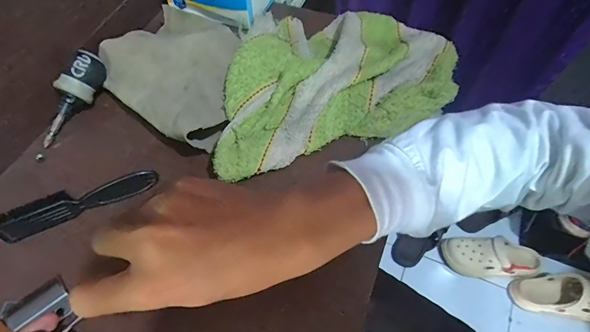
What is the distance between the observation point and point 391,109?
34.1 centimetres

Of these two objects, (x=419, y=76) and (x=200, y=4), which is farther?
(x=200, y=4)

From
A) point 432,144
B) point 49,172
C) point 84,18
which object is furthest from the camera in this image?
point 84,18

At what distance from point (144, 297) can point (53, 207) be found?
0.18 meters

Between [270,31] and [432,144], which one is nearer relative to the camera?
[432,144]

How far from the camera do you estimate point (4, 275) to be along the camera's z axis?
0.910 feet

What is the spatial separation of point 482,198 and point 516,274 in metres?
0.98

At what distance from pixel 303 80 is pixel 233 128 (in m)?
0.08

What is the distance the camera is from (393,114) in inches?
13.45

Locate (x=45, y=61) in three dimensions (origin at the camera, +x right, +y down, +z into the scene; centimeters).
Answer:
(-25.4, -10.6, 33.8)

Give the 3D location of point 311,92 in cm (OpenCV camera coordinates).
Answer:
(1.5, -7.1, 33.1)

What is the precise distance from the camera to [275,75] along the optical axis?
13.64 inches

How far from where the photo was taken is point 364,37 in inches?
15.44

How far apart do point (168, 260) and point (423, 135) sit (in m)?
0.18

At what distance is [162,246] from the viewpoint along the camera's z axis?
6.74 inches

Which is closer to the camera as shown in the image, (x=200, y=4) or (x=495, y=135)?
(x=495, y=135)

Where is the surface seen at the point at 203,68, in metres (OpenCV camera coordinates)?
(-0.097, -0.102, 0.356)

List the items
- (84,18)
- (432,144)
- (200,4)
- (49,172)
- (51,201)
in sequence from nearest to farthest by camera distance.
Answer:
(432,144) < (51,201) < (49,172) < (84,18) < (200,4)

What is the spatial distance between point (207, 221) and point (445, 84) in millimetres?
284

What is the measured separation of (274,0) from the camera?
0.47 meters

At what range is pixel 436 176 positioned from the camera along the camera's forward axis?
0.22 metres

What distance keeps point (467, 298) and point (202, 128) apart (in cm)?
101.3

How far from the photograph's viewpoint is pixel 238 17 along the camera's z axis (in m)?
0.43
